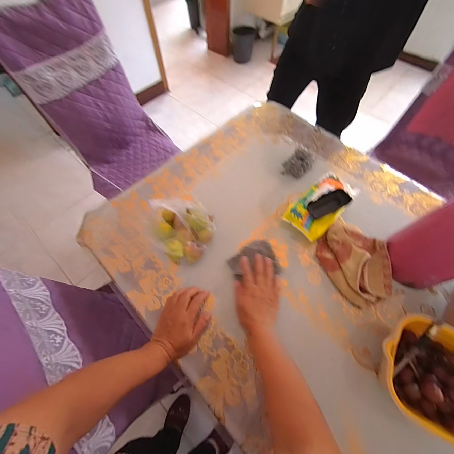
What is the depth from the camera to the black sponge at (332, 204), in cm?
54.9
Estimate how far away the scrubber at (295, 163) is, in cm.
64.8
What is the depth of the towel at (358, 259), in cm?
53.0
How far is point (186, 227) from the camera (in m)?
0.44
